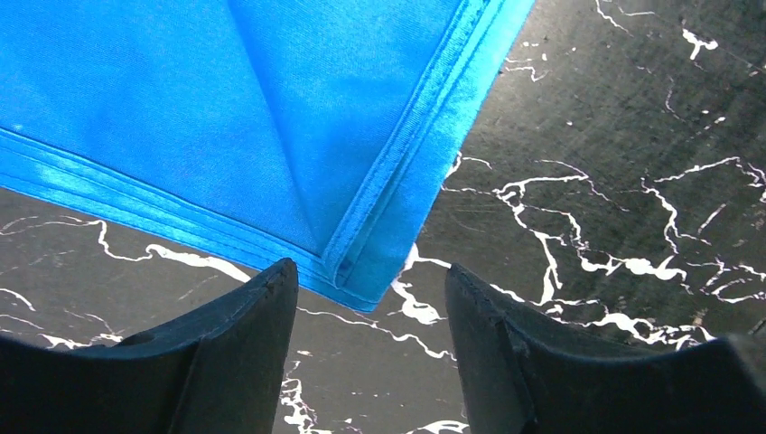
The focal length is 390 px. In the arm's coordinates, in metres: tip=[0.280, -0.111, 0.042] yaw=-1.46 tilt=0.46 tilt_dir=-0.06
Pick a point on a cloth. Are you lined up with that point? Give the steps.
Cloth: at (246, 126)
Spot straight below the gripper: (366, 245)
Gap right in the image ≈ -0.046 m
Gap up in the image ≈ 0.049 m
Image right, in the arm's axes = (cos(yaw), sin(yaw)) = (cos(-1.46), sin(-1.46)) = (0.111, -0.994)
Image up, in the arm's axes = (-sin(yaw), cos(yaw)) = (0.994, 0.111)
Move = gap right · image right + gap up · image up = -0.046 · (0.111, -0.994) + 0.049 · (0.994, 0.111) = (0.044, 0.051) m
Target = tip + move = (0.280, -0.111) + (0.044, 0.051) = (0.324, -0.060) m
Distance to move = √(0.044² + 0.051²) = 0.067 m
Lined up (within 0.02 m)? 0.067 ≥ 0.02, so no
